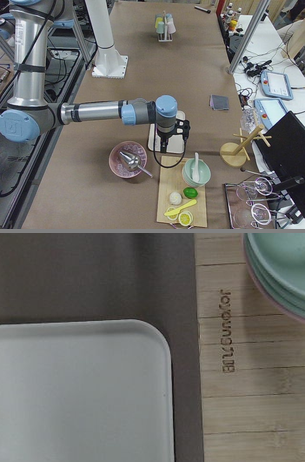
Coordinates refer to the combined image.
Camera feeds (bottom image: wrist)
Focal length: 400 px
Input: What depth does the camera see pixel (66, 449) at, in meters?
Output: about 0.364 m
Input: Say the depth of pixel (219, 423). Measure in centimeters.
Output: about 33.2 cm
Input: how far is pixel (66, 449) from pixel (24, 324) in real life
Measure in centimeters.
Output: about 11.9 cm
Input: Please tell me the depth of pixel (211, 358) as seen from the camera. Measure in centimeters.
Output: about 33.6 cm
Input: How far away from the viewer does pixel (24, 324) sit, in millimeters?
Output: about 377 mm
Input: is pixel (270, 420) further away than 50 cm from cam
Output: nope
